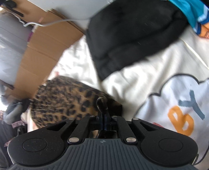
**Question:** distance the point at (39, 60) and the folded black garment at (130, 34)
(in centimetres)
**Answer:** About 52.3 cm.

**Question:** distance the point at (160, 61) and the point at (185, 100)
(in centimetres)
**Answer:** About 7.5 cm.

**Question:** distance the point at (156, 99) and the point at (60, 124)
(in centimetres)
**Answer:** About 12.2 cm.

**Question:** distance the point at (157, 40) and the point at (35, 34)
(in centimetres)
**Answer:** About 47.6 cm.

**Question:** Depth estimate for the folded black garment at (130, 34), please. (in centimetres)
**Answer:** It's about 15.1 cm away.

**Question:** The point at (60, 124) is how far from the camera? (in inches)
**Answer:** 3.0 in, roughly.

